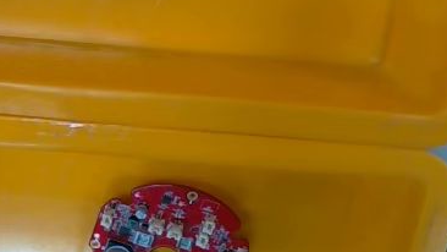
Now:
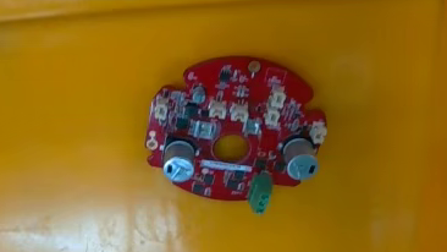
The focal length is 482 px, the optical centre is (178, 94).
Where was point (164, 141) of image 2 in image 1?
[106, 243]
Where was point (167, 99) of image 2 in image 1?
[114, 210]
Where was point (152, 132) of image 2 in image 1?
[96, 234]
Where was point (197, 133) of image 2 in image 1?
[136, 241]
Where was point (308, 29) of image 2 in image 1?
[244, 168]
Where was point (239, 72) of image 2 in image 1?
[179, 198]
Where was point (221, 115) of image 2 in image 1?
[158, 232]
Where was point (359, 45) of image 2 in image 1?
[286, 188]
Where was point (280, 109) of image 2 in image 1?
[209, 235]
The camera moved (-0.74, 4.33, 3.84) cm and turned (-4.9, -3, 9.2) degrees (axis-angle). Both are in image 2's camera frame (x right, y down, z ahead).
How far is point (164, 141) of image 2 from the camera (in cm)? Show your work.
Match in image 1: (106, 243)
Lens distortion: small
With the camera's turn undone = (106, 243) rotated by (4.9, 3, -9.2) degrees = (154, 206)
Parallax in y = 206 − 141 = 65 px
Pixels from centre = 206 − 94 = 112 px
Depth = (focal length × move down − pixels from centre × move ahead) / parallax = (482 × 4.33 − 112 × 3.84) / 65 = (2087.06 − 430.08) / 65 = 1656.98 / 65 = 25.5 cm
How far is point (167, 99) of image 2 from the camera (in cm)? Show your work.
Match in image 1: (114, 210)
Lens distortion: small
With the camera's turn undone = (114, 210) rotated by (4.9, 3, -9.2) degrees = (156, 173)
Parallax in y = 173 − 99 = 74 px
Pixels from centre = 173 − 94 = 79 px
Depth = (focal length × move down − pixels from centre × move ahead) / parallax = (482 × 4.33 − 79 × 3.84) / 74 = (2087.06 − 303.36) / 74 = 1783.7 / 74 = 24.1 cm
